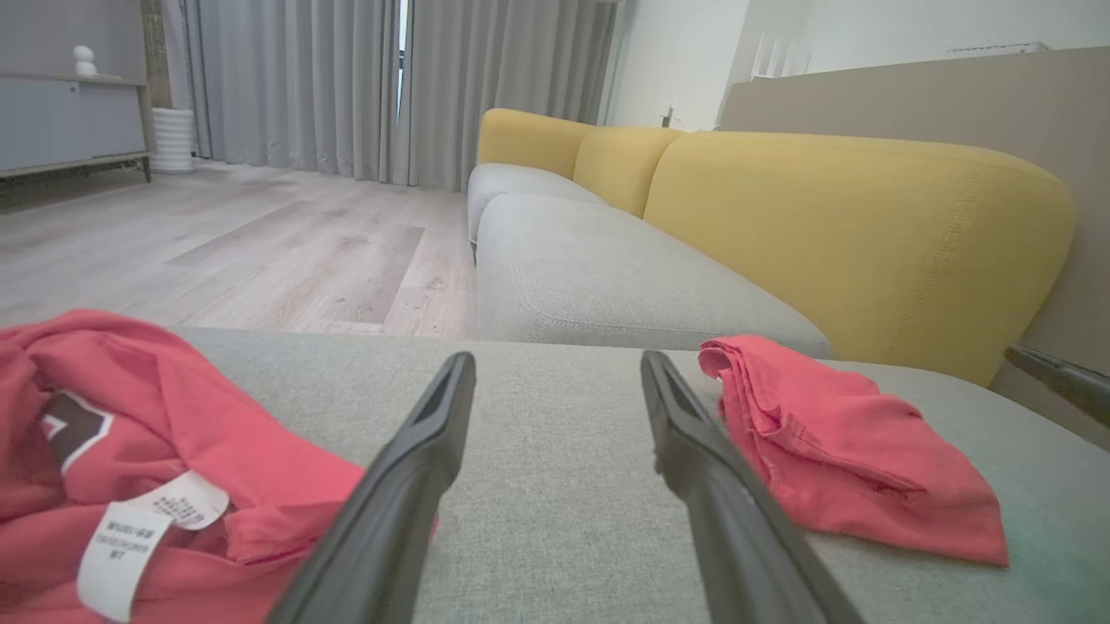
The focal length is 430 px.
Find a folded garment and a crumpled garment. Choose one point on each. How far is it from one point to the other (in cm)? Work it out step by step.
Folded garment: at (832, 451), depth ≈ 23.6 cm
Crumpled garment: at (173, 451), depth ≈ 17.4 cm
Difference in the image plane ≈ 31.9 cm
Depth difference = 23.6 − 17.4 = 6.2 cm
Distance = √(difference in the image plane² + depth difference²) = √(31.9² + 6.2²) = 32.5 cm
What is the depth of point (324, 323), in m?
1.132
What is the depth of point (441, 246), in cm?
196.9
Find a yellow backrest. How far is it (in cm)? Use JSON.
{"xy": [850, 217], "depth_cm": 76.2}
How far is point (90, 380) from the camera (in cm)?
17.3
